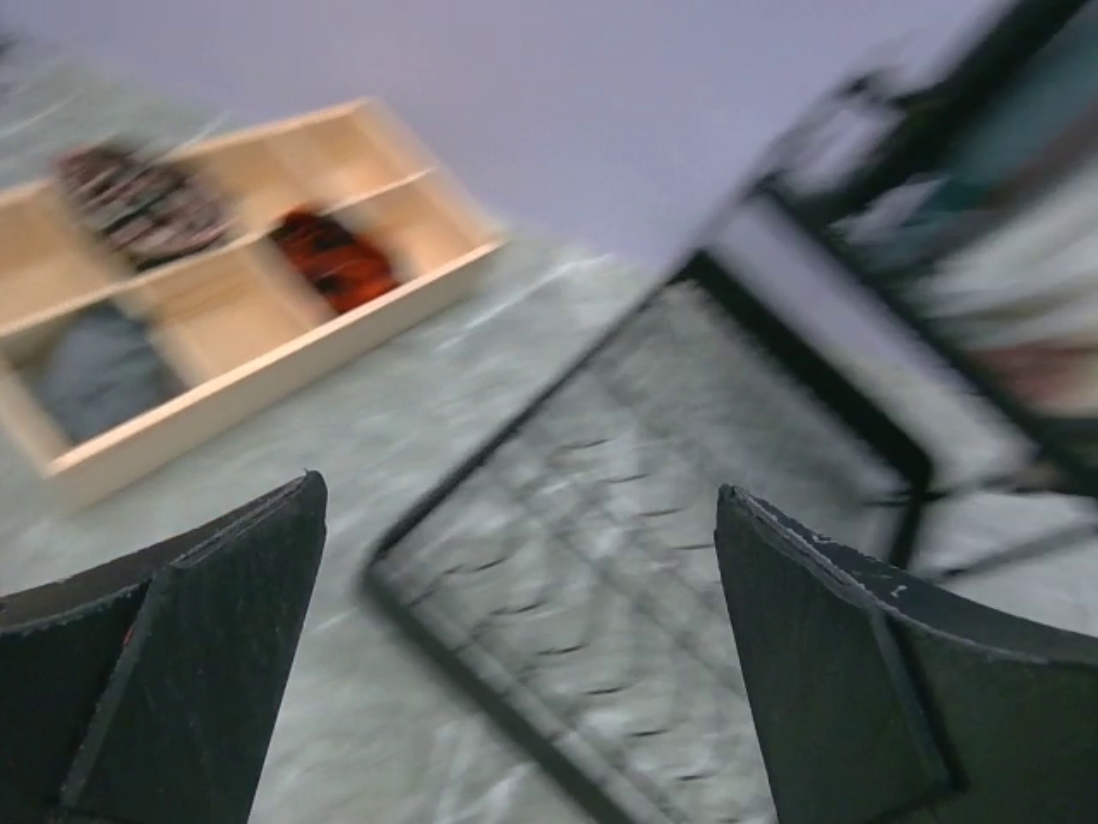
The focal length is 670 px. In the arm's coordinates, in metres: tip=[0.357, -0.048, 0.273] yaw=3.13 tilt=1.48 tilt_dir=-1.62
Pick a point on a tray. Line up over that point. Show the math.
Tray: pixel (242, 330)
Where the gripper would land: (332, 704)
Error right in the image ≈ -0.096 m
Error up in the image ≈ 0.198 m
Image right, in the arm's axes = (cos(yaw), sin(yaw)) = (cos(3.13), sin(3.13)) = (-1.000, 0.012)
Image up, in the arm's axes = (-sin(yaw), cos(yaw)) = (-0.012, -1.000)
Move = error right × image right + error up × image up = -0.096 × (-1.000, 0.012) + 0.198 × (-0.012, -1.000) = (0.094, -0.199) m
Target = tip + move = (0.357, -0.048) + (0.094, -0.199) = (0.451, -0.247) m
Distance to move = √(0.094² + (-0.199)²) = 0.220 m
Lined up before the move (within 0.02 m)? 0.220 ≥ 0.02, so no
